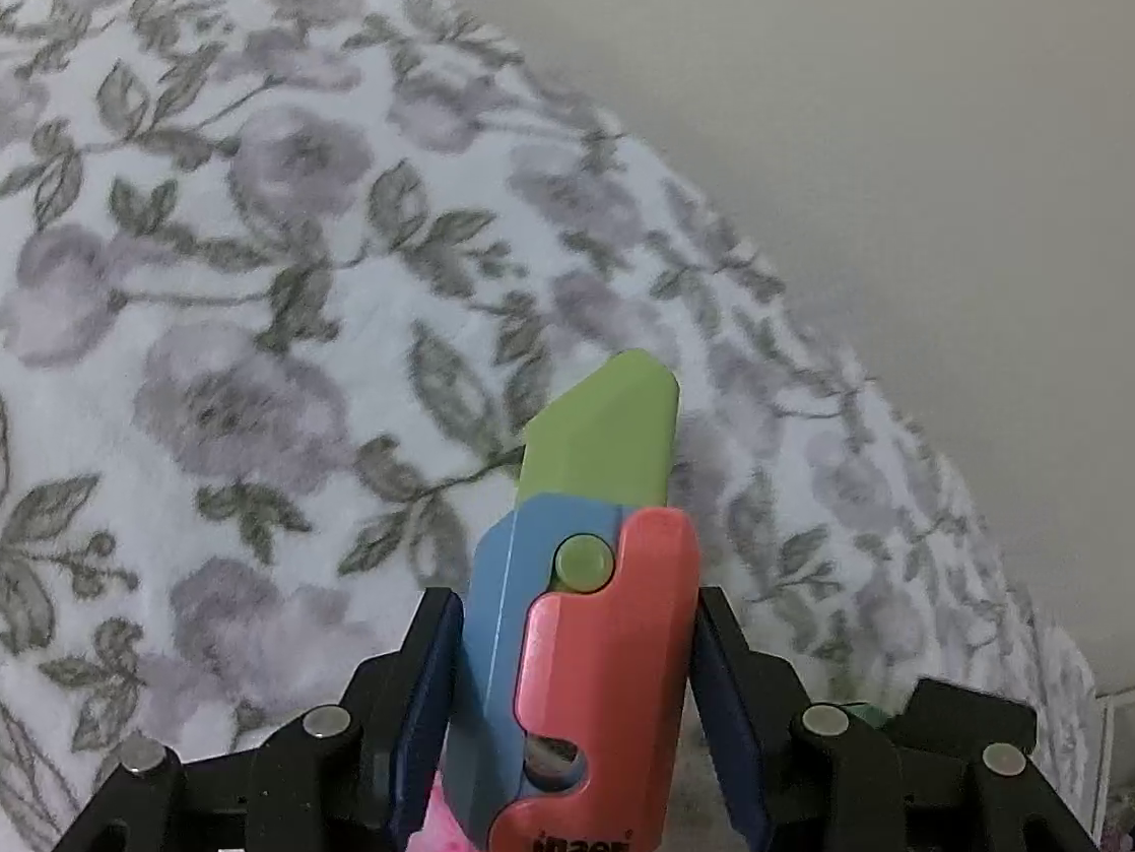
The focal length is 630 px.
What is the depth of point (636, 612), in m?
0.103
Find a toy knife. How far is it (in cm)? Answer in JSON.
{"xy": [582, 662], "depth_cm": 9.8}
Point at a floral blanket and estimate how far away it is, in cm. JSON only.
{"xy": [64, 256], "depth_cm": 16.2}
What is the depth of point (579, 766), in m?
0.093
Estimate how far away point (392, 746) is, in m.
0.073
